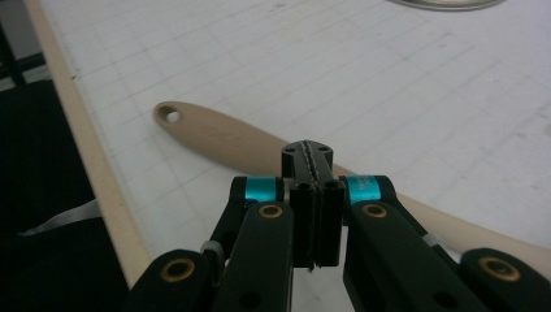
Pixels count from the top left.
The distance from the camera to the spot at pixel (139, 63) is 19.7 centimetres.
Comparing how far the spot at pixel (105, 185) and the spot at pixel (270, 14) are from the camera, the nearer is the spot at pixel (105, 185).
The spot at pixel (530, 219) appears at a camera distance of 12.9 centimetres.
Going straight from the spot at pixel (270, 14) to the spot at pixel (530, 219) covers 20.9 centimetres.
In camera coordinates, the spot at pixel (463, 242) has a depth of 10.5 centimetres.
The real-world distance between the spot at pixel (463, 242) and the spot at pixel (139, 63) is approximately 21.3 centimetres.
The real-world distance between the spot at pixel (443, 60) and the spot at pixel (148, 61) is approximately 20.3 centimetres.
